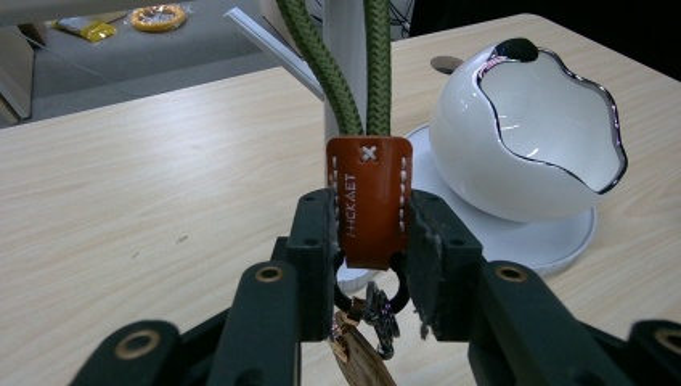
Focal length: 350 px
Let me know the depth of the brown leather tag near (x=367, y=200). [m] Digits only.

0.100

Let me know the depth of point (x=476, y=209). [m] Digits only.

0.272

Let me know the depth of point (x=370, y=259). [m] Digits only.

0.106

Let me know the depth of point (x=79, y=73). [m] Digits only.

1.520

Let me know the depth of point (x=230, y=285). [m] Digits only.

0.233

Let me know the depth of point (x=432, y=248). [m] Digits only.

0.080

